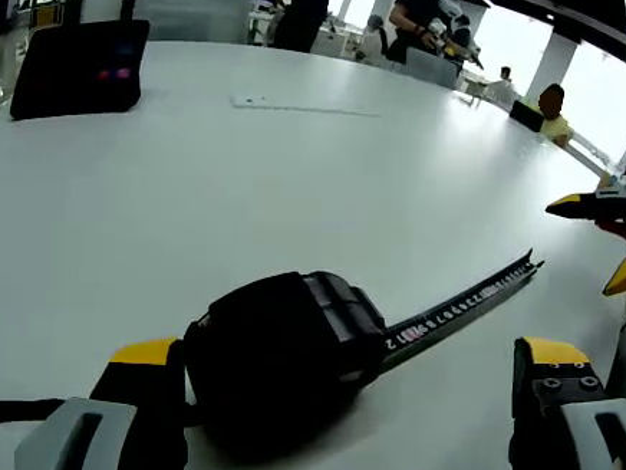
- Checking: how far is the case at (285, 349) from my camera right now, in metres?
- 0.093m
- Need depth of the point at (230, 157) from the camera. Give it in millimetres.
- 326mm
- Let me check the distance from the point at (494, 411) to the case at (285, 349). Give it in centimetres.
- 17.3cm
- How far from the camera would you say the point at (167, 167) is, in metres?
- 0.284m
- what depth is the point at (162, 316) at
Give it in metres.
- 0.172m
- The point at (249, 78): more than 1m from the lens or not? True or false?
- False
